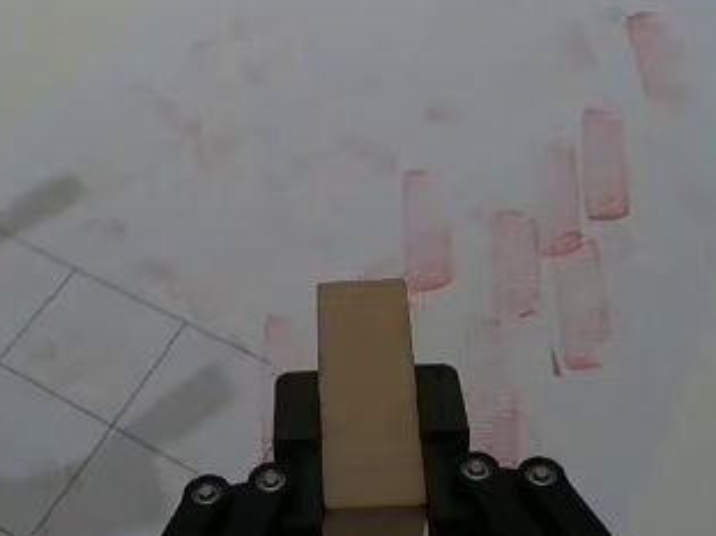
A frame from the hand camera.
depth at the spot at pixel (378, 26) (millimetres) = 301
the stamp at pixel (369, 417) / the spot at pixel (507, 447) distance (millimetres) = 78
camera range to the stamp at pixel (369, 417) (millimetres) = 164
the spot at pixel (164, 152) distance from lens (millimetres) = 286
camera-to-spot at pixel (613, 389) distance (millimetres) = 236
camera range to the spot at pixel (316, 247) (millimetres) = 264
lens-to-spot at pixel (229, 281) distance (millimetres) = 263
